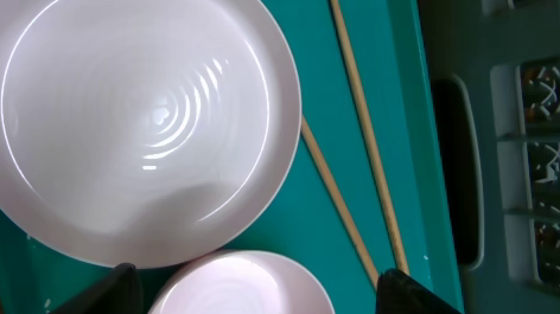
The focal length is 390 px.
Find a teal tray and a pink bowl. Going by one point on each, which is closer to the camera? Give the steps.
Teal tray: at (401, 88), depth: about 30.2 cm
Pink bowl: at (235, 313), depth: about 25.4 cm
Compare the depths: 25.4 < 30.2
Closer: pink bowl
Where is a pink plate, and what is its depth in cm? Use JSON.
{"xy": [128, 100], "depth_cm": 23.2}
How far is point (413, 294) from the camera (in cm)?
7.7
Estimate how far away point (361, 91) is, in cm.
28.5
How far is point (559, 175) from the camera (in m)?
0.241
